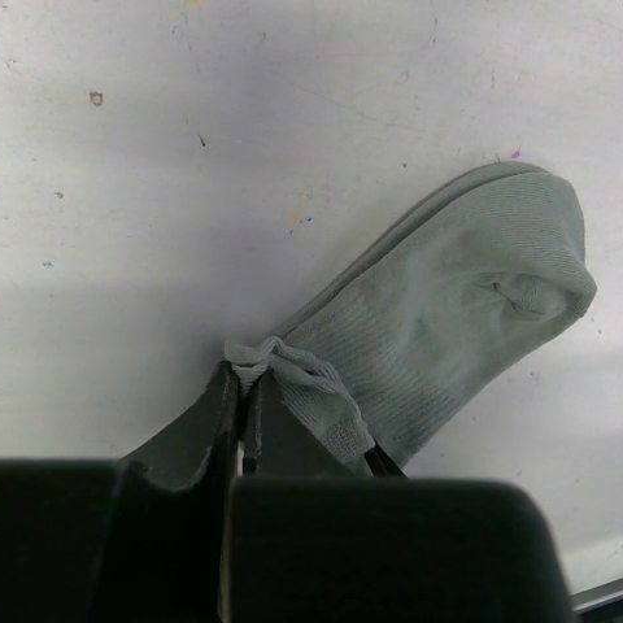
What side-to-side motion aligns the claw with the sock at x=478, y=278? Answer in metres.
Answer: It comes to 0.074 m right.
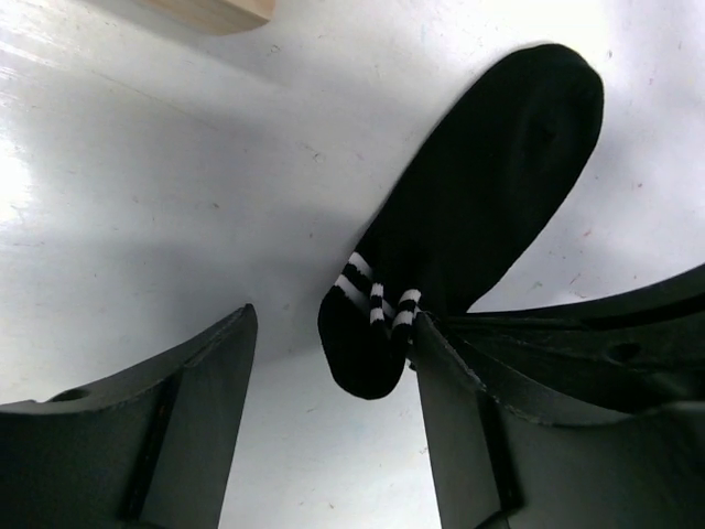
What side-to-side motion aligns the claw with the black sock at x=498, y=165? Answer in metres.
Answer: It comes to 0.062 m right.
